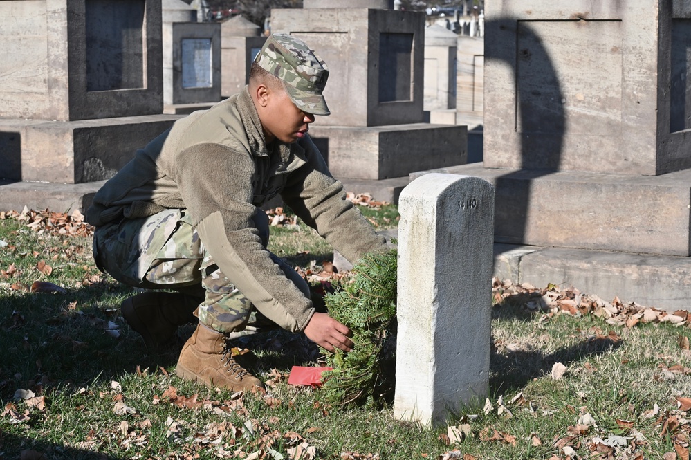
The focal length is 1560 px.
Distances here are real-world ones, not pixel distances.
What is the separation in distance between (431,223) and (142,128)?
329 inches

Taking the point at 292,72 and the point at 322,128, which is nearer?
the point at 292,72

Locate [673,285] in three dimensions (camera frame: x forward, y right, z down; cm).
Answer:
(842, 177, 30)

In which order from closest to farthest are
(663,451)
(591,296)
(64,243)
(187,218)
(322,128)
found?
(663,451) < (187,218) < (591,296) < (64,243) < (322,128)

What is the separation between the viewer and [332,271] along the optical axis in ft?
31.8

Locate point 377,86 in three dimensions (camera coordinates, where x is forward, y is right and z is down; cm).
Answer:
(1525, 31, -141)

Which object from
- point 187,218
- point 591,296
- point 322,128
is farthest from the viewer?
point 322,128

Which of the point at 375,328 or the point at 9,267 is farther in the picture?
the point at 9,267

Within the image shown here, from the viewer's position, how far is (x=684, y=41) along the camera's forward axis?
10049 millimetres

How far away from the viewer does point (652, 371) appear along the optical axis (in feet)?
21.9

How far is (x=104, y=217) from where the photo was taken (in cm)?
664

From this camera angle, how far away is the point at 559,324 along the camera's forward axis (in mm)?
7980

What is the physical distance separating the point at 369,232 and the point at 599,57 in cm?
356

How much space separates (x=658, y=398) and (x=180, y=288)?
6.61 feet

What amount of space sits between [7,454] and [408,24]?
11115mm

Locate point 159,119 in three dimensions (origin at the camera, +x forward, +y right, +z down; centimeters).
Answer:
(1360, -162, -96)

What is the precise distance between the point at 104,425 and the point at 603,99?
501 cm

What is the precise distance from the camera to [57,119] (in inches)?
508

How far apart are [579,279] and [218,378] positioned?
3.27m

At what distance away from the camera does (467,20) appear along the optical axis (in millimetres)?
77257

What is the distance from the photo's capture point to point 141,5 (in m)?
14.0

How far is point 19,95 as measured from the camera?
13.2 m

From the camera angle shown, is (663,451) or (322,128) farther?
(322,128)
